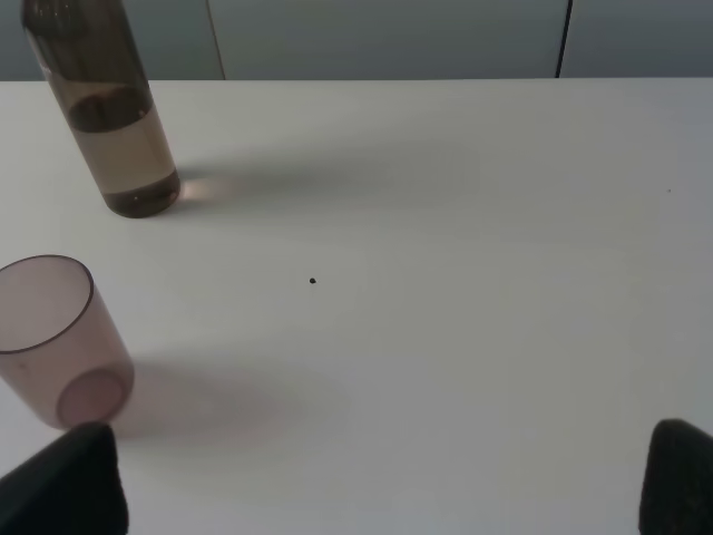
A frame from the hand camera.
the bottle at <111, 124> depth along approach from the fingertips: 15.8 in
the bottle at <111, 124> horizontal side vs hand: left
